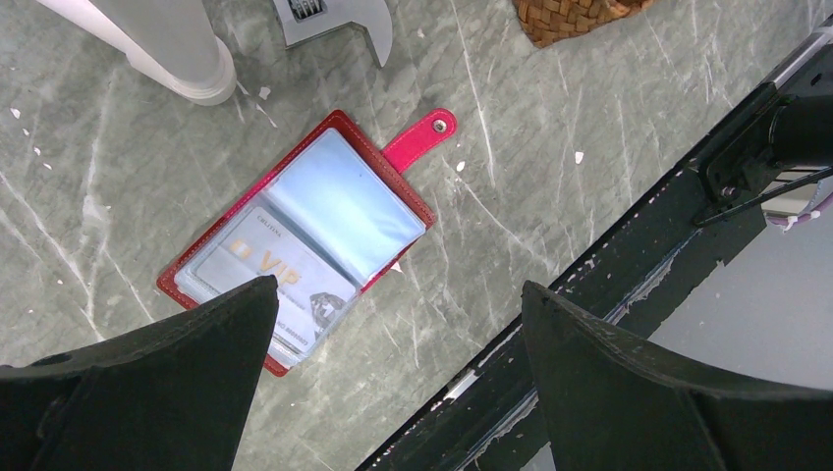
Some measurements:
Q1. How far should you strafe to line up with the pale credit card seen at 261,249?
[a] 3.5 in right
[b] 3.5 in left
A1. [b]

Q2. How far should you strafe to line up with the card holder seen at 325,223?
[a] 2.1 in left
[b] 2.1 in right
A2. [a]

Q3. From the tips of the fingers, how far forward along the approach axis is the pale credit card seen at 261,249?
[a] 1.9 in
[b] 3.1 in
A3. [b]

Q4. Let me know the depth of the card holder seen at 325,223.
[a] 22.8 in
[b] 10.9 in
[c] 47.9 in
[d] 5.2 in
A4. [b]

